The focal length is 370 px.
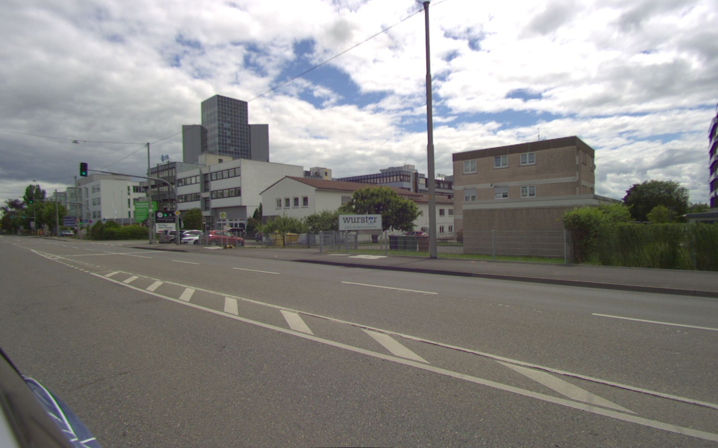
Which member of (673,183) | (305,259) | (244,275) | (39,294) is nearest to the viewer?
(39,294)

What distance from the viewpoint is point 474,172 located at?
1458 inches

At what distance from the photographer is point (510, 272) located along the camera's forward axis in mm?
10952

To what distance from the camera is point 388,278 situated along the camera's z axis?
1125cm

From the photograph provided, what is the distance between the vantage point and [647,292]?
813 centimetres

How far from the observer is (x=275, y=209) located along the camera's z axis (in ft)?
165

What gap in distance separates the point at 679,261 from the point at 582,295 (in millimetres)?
5607

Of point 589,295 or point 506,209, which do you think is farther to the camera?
point 506,209

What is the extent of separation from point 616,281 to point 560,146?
2658cm

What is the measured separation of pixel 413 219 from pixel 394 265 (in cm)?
2864

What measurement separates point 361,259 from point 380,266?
2650 millimetres

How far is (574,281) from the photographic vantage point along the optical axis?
30.7ft

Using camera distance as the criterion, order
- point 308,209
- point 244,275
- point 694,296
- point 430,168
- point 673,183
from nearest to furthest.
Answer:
point 694,296 → point 244,275 → point 430,168 → point 308,209 → point 673,183

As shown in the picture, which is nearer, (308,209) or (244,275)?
(244,275)

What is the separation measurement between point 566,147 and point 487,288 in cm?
2811

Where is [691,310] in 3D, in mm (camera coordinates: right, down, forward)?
(5829, 1475, 6428)

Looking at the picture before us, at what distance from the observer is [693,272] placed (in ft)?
32.0

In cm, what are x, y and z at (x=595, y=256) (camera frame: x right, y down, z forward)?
(865, 116, 1330)

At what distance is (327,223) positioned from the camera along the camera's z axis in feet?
115

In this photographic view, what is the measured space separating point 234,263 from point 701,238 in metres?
17.1

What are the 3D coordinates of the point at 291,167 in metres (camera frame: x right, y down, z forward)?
(-12.39, -10.84, 74.76)

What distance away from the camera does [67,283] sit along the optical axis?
10740 millimetres
